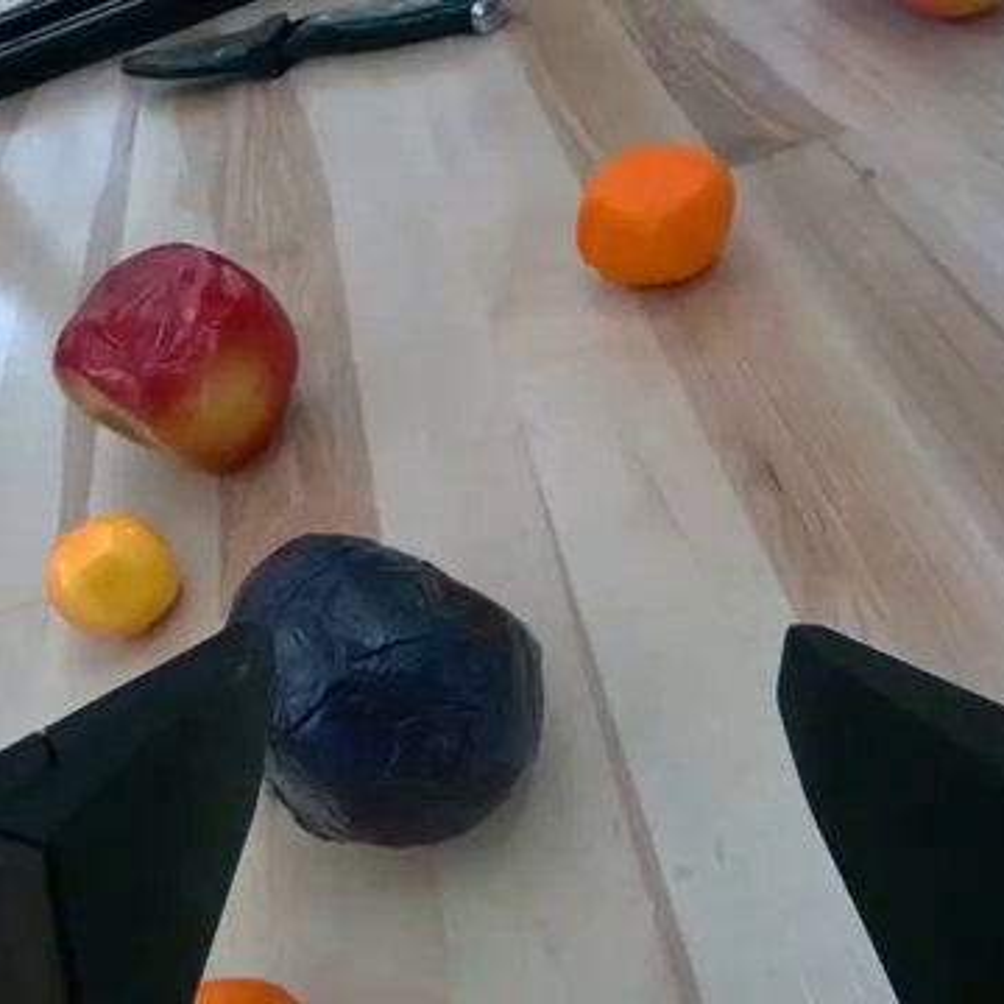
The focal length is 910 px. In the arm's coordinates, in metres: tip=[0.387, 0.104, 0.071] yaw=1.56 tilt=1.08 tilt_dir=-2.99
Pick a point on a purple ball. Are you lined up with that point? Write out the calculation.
Purple ball: pixel (386, 693)
Going straight down, the gripper lands at: (631, 880)
Offset right in the image ≈ -0.031 m
Offset up in the image ≈ 0.018 m
Image right, in the arm's axes = (cos(yaw), sin(yaw)) = (cos(1.56), sin(1.56)) = (0.011, 1.000)
Image up, in the arm's axes = (-sin(yaw), cos(yaw)) = (-1.000, 0.011)
Move = offset right · image right + offset up · image up = -0.031 · (0.011, 1.000) + 0.018 · (-1.000, 0.011) = (-0.018, -0.031) m
Goal = tip + move = (0.387, 0.104) + (-0.018, -0.031) = (0.369, 0.073) m
Length of the move = √((-0.018)² + (-0.031)²) = 0.036 m
Lined up (within 0.02 m)? 0.036 ≥ 0.02, so no
